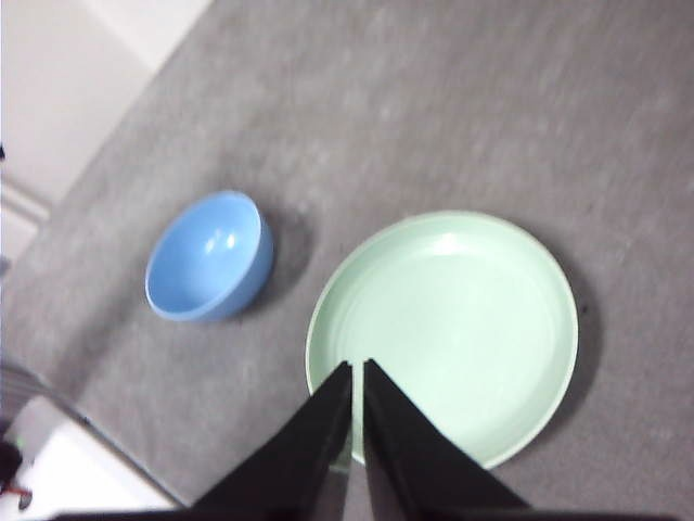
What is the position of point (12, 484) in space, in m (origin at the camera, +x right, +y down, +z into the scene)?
(-0.357, 0.235, 0.505)

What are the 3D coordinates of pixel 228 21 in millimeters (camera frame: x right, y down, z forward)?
(-210, -392, 810)

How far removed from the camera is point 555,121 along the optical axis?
0.42 m

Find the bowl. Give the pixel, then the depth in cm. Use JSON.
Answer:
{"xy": [208, 257], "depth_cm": 52.1}

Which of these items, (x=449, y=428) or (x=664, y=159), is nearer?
(x=449, y=428)

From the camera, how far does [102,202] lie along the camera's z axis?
2.329ft

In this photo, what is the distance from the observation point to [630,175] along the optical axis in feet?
1.19

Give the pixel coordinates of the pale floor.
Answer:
(65,65)

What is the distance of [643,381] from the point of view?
0.980 ft

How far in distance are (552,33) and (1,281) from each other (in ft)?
2.65

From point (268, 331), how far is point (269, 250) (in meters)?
0.08

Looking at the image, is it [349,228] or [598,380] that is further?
[349,228]

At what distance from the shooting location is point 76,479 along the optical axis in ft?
1.55

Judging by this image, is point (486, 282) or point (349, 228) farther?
point (349, 228)

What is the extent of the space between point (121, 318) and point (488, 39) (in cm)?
50.2

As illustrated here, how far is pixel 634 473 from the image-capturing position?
0.28 metres

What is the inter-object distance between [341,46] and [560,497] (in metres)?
0.55

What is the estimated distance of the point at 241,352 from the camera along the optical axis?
0.46 m

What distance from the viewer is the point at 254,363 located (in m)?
0.44
